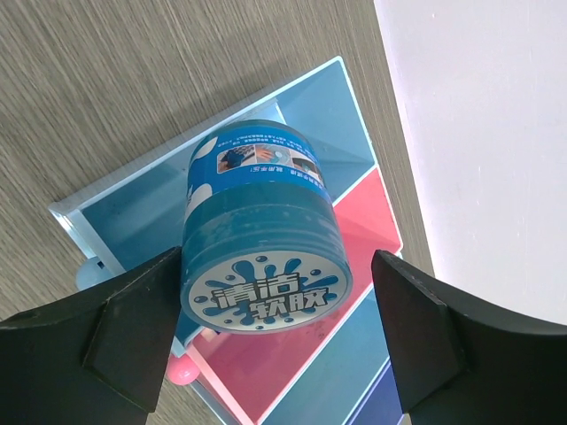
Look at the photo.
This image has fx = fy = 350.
**Question:** Please determine how far apart point <42, 336> and point <266, 331> are. (in centimeters) Round it.
**Answer:** That's roughly 9 centimetres.

**Question:** camera to point <266, 331> distance pls
(in centimeters) Round it.
**Answer:** Looks like 14 centimetres.

**Question:** How big is the depth gap between point <148, 134> and point <42, 336>, in centimeters? Round it.
**Answer:** It's 14 centimetres farther away.

